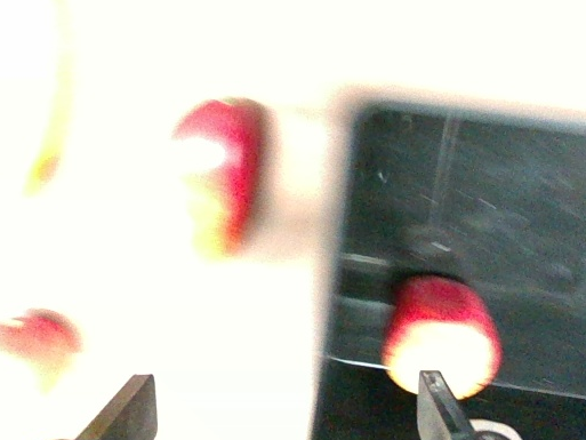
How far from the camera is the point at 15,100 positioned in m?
0.30

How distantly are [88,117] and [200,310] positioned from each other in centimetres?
16.3

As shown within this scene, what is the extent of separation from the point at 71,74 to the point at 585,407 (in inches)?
17.14

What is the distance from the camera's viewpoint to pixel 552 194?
267 mm

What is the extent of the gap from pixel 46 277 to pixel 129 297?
0.07 metres

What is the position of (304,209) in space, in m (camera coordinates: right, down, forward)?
(0.008, -0.007, 0.301)

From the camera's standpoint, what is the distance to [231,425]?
411 mm

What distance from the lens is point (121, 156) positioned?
0.31 meters

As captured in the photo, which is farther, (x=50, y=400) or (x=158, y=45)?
(x=50, y=400)

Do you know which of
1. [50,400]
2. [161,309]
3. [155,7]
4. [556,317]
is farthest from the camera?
[50,400]

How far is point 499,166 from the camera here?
265mm

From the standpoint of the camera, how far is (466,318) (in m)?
0.26

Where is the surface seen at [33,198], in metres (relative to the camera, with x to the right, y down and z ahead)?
(-0.189, -0.016, 0.332)

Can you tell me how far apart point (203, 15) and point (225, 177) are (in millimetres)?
96

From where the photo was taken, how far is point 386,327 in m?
0.33

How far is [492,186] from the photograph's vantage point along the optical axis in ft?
0.89

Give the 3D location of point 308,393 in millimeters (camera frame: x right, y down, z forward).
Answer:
(14, 148, 378)

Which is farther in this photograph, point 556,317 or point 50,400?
point 50,400

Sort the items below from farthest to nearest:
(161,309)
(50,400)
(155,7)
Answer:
(50,400)
(161,309)
(155,7)

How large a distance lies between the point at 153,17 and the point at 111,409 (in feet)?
0.72

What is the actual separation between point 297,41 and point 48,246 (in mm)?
247

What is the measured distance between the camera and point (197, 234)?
0.27m

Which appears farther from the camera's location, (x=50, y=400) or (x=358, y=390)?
(x=50, y=400)
